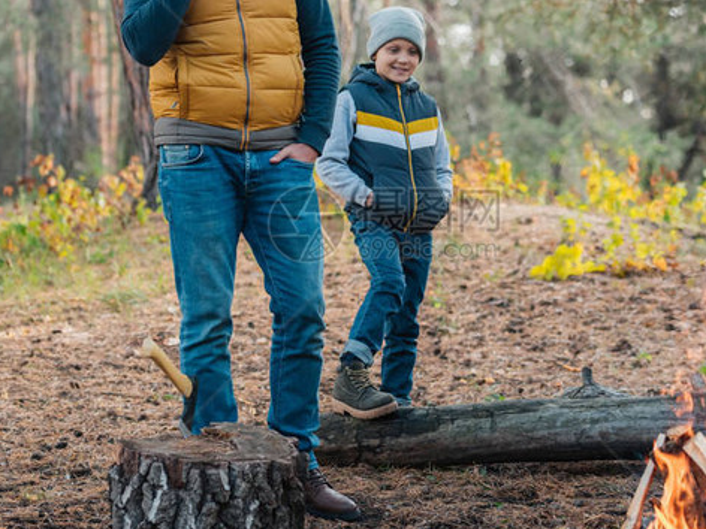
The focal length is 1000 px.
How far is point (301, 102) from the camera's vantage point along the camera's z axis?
3679 mm

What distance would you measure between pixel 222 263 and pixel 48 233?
627cm

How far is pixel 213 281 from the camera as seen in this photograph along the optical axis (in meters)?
3.57

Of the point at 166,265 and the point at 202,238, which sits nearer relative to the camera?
the point at 202,238

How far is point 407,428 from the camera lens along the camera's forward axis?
4.36 m

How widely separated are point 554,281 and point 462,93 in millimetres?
12704

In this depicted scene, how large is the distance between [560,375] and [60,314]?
12.6 ft

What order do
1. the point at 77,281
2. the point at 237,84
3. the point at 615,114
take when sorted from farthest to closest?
the point at 615,114
the point at 77,281
the point at 237,84

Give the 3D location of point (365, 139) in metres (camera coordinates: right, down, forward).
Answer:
(0.06, -0.58, 4.61)

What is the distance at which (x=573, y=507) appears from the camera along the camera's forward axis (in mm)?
3861

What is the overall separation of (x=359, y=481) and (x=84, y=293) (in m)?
4.47

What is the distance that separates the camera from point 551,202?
11.6 metres

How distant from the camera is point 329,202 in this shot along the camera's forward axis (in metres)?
10.0

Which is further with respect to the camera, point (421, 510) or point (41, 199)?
point (41, 199)

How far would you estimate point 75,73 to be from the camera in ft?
102

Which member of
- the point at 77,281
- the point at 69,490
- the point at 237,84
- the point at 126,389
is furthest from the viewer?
the point at 77,281

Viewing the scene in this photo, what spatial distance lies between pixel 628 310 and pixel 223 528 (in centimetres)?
457

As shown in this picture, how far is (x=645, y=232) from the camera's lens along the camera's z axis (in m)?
9.05

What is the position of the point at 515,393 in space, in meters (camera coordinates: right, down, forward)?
(0.90, 0.72, 5.56)

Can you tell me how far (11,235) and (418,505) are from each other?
6.67m

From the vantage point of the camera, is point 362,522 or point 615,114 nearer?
point 362,522

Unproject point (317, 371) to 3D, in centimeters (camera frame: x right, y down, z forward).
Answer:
(-13, 40, 378)

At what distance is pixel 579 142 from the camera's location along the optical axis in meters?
18.7
